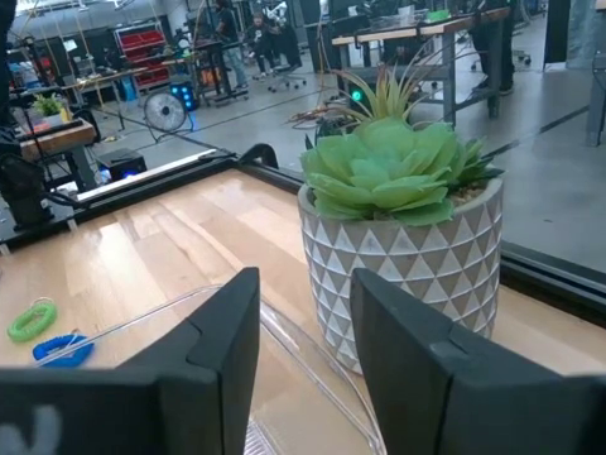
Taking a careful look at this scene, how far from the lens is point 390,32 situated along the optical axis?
2.70m

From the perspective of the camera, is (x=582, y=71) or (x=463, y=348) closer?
(x=463, y=348)

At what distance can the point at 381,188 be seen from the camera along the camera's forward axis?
21.6 centimetres

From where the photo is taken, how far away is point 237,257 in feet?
1.58

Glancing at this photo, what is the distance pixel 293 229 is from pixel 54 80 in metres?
3.98

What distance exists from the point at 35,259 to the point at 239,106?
3.81m

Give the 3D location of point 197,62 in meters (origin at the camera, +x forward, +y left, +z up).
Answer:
(4.243, 1.112, 1.732)

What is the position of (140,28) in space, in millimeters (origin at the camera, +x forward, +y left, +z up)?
(3891, 1590, 1950)

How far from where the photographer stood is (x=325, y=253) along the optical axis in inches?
10.27

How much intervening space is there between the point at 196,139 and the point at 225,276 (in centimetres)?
326.9

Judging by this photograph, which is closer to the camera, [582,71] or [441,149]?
[441,149]

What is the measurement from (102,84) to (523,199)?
3.71 m

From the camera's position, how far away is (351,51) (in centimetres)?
314.2

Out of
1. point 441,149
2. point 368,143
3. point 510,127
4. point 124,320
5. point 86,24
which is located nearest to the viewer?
point 441,149

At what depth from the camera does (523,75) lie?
15.577ft

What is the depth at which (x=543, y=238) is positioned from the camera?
1.93 m

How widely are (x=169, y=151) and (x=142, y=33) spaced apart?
1.48m

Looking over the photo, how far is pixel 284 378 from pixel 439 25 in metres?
2.90

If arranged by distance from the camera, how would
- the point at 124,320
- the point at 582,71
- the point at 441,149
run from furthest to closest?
the point at 582,71 → the point at 124,320 → the point at 441,149

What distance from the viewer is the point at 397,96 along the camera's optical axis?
0.926 feet

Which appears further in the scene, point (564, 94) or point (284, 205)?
point (564, 94)

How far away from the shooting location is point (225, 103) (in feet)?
14.27

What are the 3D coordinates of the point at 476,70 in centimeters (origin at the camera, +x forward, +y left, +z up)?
(355.1, -143.1, 130.6)
